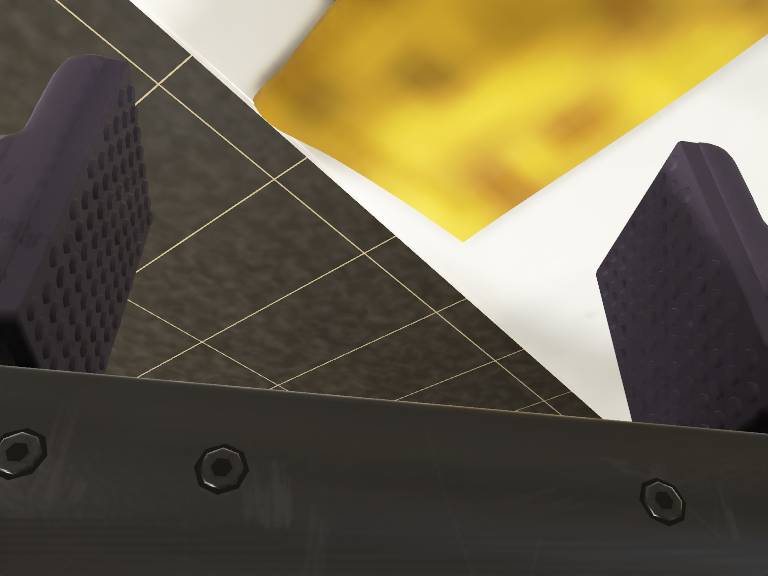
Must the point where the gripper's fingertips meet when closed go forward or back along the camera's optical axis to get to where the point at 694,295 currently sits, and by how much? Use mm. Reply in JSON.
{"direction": "back", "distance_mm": 19}

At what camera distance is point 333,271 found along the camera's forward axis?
66.49 inches

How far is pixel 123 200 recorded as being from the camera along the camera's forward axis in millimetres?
115

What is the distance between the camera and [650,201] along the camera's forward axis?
128mm

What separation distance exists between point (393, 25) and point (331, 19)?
2.4 cm

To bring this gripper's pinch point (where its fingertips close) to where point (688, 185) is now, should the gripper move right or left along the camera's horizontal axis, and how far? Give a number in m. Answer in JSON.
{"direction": "right", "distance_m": 0.050}

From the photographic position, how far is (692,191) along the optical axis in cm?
11.5

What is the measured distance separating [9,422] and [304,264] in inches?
63.65

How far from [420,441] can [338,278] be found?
1.647m

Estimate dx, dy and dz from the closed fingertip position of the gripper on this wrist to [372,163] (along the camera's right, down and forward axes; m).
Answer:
(-0.008, -0.037, 0.180)

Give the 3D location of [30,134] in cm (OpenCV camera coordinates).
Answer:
(-4.9, -2.1, 9.4)

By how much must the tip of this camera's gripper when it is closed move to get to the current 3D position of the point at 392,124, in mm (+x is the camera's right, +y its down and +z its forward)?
(1, -51, 166)

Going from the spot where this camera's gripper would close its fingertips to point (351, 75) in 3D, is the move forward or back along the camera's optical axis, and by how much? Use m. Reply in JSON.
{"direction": "forward", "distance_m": 0.146}

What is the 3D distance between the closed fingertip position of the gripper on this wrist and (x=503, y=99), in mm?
173

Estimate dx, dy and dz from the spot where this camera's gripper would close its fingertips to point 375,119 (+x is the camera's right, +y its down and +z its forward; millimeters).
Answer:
(-6, -53, 164)

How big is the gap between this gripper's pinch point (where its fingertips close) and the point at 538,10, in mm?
161

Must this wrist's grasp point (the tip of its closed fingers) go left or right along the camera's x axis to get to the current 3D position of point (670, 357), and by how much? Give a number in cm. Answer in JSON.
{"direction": "right", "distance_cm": 4.6}

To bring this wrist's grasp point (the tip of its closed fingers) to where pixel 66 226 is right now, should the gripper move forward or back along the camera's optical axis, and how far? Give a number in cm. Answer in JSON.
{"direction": "back", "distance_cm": 4.0}

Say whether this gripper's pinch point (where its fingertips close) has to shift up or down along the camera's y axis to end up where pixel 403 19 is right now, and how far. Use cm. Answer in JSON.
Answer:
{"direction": "up", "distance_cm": 8.2}

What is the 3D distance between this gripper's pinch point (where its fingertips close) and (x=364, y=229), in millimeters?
1448
